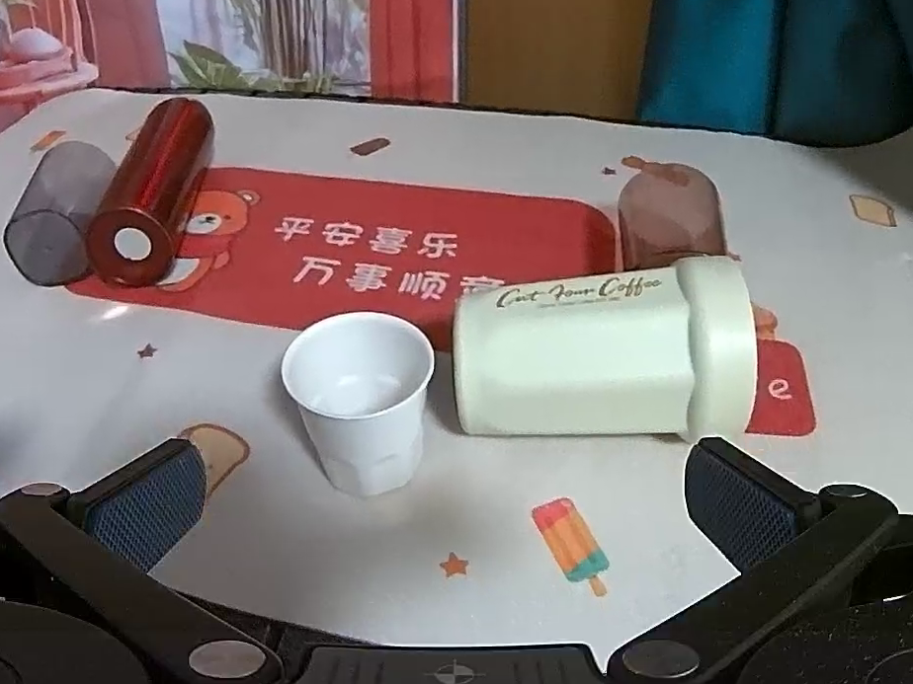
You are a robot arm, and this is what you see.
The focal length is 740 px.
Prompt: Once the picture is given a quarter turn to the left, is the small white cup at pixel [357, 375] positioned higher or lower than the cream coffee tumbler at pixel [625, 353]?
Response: Lower.

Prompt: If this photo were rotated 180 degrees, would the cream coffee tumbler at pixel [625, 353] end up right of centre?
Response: No.

